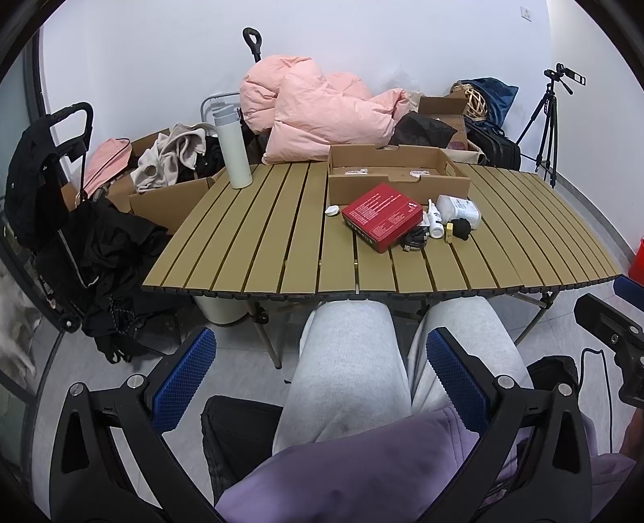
[request] Range to the red box @ <383, 215>? Round it. Don't use digits.
[reply] thirty-nine centimetres
[request] Distance from camera: which is greater, the tall white flask @ <233, 148> or the surface at <339, 323>?
[reply] the tall white flask @ <233, 148>
[request] What's the depth to the small white bottle @ <434, 219>? Round it. Don't use digits.
[reply] forty-one centimetres
[request] Less than 81 centimetres from the camera: is that where the white cap @ <333, 211> is? Return a boolean.
[reply] true
[request] How much distance separates the camera from the pink duvet @ <318, 111>? Round it. Don't use digits.
[reply] sixty-one centimetres
